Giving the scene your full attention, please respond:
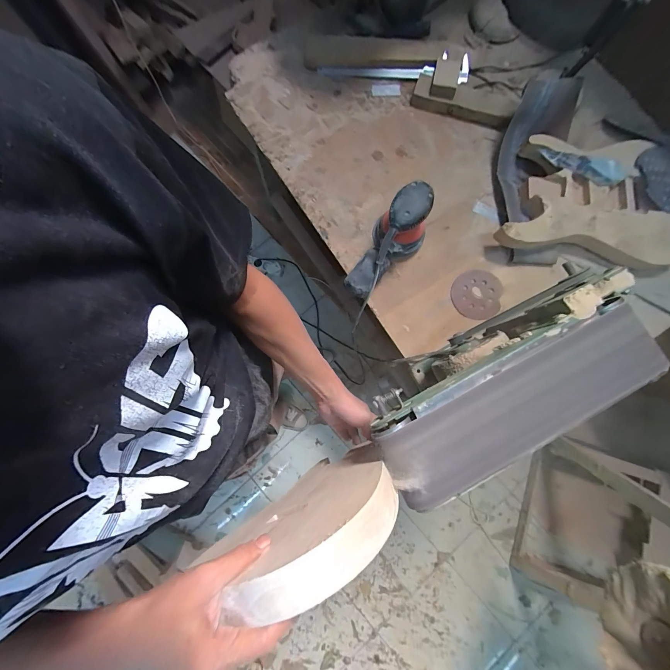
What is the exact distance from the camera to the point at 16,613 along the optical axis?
0.608 feet

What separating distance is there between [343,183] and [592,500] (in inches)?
63.00

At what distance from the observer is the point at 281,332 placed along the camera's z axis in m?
0.427

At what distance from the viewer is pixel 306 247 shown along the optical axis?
1309mm

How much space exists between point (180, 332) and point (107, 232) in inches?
3.11

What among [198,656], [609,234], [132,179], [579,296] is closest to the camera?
[132,179]

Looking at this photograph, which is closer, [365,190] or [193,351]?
[193,351]

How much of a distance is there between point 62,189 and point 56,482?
0.568ft

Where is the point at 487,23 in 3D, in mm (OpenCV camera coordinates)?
(383, -782, 742)

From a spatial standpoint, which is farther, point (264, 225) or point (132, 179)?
point (264, 225)

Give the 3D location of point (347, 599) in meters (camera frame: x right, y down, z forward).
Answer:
(0.050, 1.093, 1.224)

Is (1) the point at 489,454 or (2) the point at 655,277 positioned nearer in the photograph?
(1) the point at 489,454

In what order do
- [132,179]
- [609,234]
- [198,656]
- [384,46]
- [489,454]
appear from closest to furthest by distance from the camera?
[132,179] < [198,656] < [489,454] < [609,234] < [384,46]

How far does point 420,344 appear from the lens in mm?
668

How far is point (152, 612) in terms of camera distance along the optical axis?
258 millimetres

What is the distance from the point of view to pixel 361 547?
0.854ft

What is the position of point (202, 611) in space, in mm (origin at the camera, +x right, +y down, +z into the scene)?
(-114, 239, 256)

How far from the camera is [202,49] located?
108.3 centimetres

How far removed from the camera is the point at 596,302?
1.375 ft

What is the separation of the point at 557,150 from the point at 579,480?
1312mm

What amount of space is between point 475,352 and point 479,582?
1.244 meters

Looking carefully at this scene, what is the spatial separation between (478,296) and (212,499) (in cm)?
126.9

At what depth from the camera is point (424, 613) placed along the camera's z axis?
46.26 inches
